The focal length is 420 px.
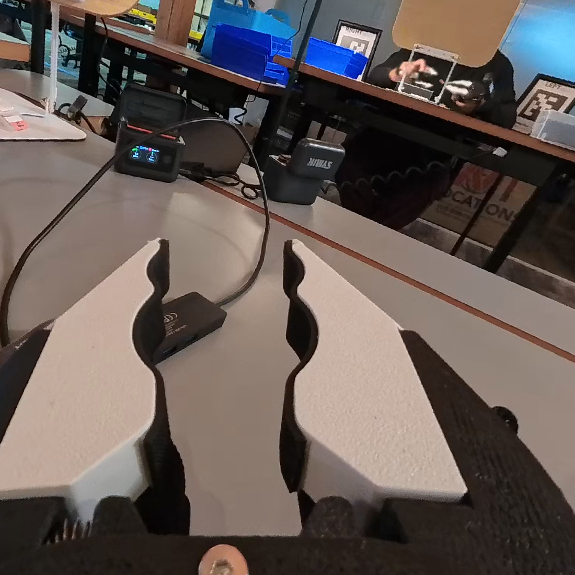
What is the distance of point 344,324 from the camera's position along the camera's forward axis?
0.323 feet

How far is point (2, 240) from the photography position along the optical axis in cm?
27.5

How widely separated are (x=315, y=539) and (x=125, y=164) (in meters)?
0.478

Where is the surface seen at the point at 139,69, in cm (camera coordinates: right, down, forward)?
(-75.9, -109.8, 200.9)

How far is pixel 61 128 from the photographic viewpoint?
51.6 cm

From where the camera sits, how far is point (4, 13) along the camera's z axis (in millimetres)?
2209

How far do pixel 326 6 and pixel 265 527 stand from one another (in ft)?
13.848

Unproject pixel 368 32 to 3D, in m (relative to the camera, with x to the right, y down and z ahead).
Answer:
(0.418, -1.410, 2.393)

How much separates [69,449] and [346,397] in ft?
0.161

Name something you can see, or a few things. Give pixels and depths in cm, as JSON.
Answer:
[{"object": "flat black rectangular usb hub", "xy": [187, 321], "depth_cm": 25.7}]

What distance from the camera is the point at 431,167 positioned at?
1.628m

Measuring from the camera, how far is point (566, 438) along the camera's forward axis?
32.4 centimetres

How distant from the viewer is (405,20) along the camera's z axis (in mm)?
1504

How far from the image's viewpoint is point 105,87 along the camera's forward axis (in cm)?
232.3
